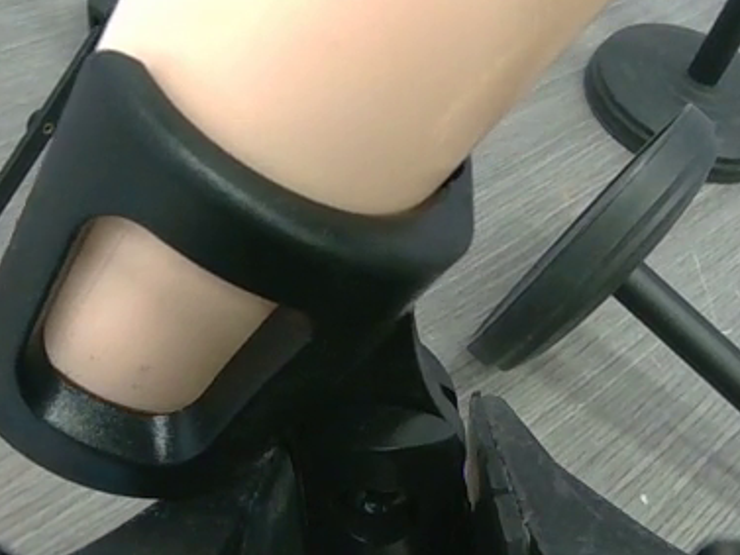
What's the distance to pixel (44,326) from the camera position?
0.093 m.
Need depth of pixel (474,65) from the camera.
0.072 m or so.
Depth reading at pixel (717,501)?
0.302 m, roughly.
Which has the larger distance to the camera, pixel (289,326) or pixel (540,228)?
Pixel (540,228), it's more distant.
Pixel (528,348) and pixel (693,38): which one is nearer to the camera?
Pixel (528,348) is in front.
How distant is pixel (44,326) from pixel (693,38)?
It comes to 0.445 m.
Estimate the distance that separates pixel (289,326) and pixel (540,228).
I'd say 0.303 m.
